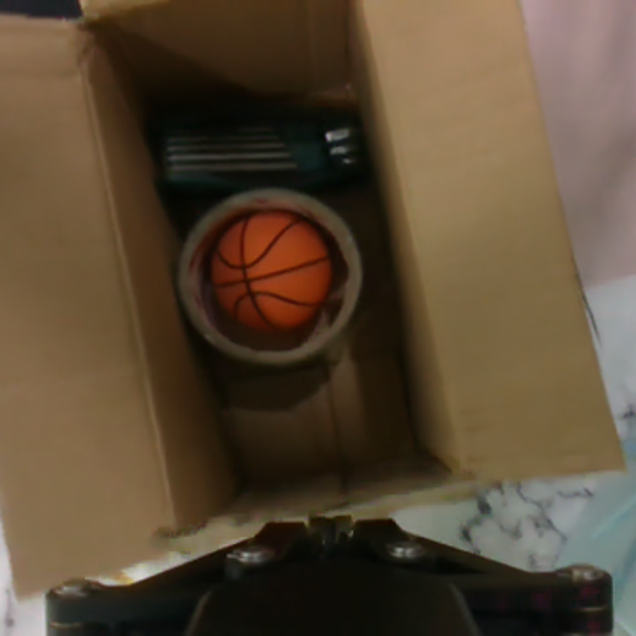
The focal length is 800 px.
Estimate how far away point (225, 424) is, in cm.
42.4
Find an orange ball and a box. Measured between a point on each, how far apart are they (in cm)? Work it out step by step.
Orange ball: pixel (271, 262), depth ≈ 38.1 cm
Box: pixel (121, 474), depth ≈ 28.1 cm
Difference across the image ≈ 9.1 cm
Depth difference = 38.1 − 28.1 = 10.0 cm
Straight-line distance = √(difference across the image² + depth difference²) = √(9.1² + 10.0²) = 13.5 cm
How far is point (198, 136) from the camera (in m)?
0.392
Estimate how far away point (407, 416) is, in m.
0.428
